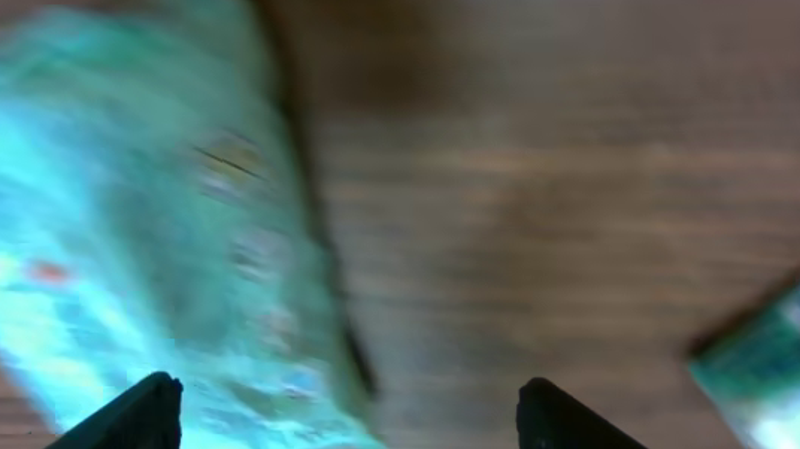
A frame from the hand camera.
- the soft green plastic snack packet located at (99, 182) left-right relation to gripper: Left
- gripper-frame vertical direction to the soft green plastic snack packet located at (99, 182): Up
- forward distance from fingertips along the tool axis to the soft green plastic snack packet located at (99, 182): 1.1 cm
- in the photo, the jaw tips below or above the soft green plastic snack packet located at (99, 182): Below
